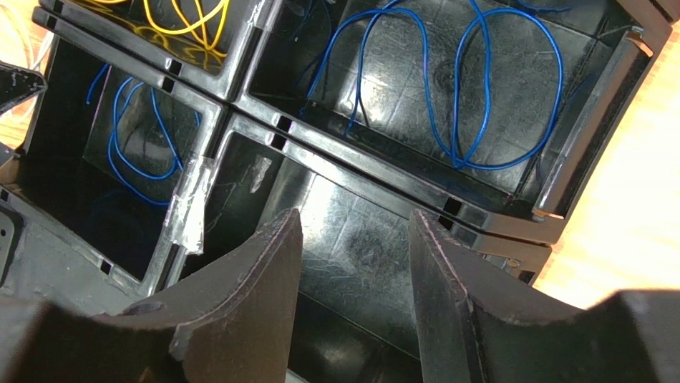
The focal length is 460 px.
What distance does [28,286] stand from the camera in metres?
0.399

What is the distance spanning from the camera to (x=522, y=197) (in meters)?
0.260

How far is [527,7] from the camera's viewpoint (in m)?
0.244

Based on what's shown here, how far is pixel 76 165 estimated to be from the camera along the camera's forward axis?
0.353 m

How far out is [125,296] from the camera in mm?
369

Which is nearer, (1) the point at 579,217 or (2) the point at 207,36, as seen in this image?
(1) the point at 579,217

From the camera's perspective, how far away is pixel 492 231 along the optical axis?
205mm

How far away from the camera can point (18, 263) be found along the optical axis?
1.312ft

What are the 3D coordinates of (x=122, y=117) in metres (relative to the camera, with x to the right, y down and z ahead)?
(-0.163, -0.056, 0.348)

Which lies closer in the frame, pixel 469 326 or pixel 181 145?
pixel 469 326

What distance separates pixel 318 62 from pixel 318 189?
8.2 cm

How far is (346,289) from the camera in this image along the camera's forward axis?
0.310 metres

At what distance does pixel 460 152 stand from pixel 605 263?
103mm

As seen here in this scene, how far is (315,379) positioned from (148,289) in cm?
10.2

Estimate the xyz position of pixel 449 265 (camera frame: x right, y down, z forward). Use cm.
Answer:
(2.2, 1.5, 9.5)

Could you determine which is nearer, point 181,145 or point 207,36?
point 207,36

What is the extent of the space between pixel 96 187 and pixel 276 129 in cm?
17.9
